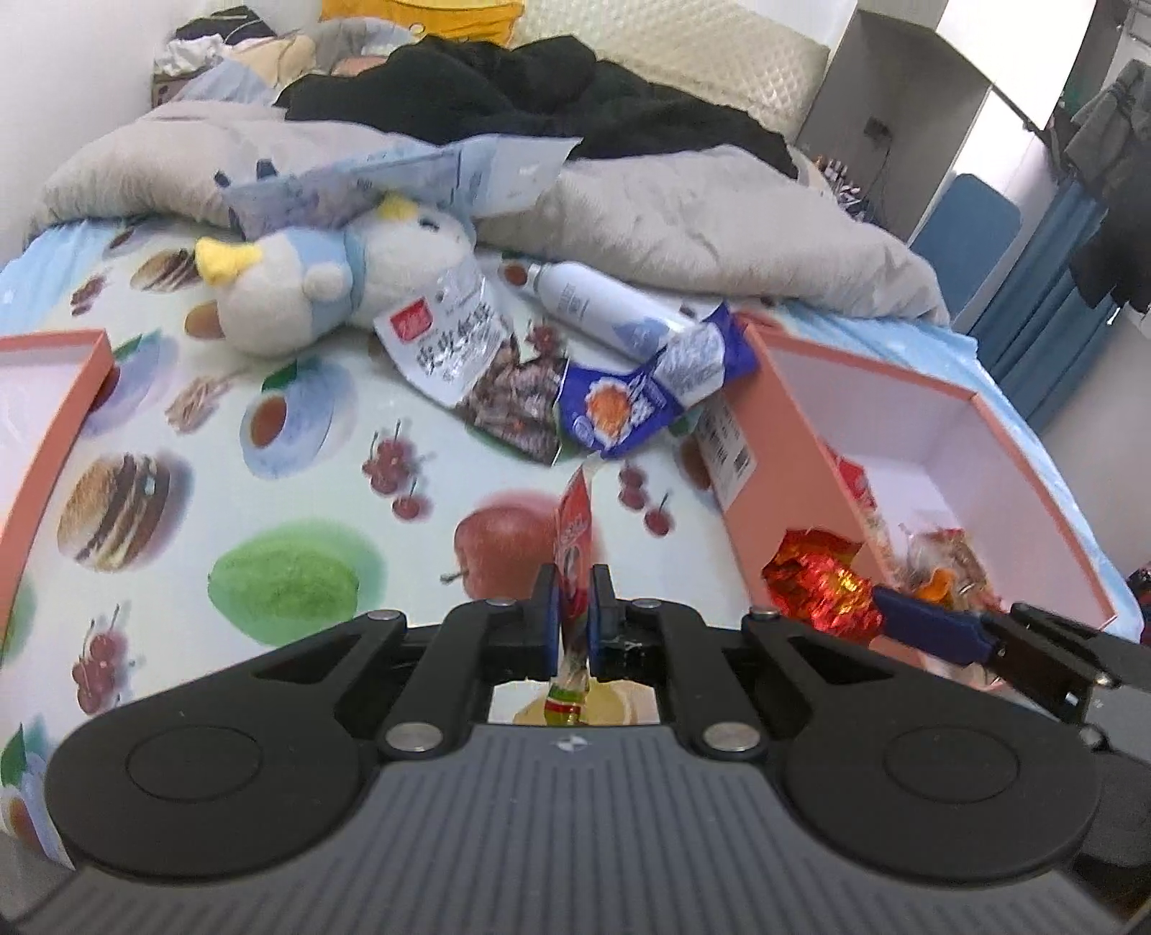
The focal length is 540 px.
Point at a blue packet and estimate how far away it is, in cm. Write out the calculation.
Location: (609, 413)
Opposite edges: (560, 423), (750, 348)
Apparent size = √((750 - 560)² + (423 - 348)²) = 204 px
Physical size ≈ 15.7 cm
Depth = focal length × physical size / apparent size = 540 × 15.7 / 204 = 41.6 cm
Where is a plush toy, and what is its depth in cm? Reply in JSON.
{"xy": [289, 287], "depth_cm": 33.3}
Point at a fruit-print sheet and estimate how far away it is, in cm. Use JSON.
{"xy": [234, 504], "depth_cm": 29.2}
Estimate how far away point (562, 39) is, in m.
0.723
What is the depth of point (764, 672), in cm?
8.4
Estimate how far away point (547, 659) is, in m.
0.095
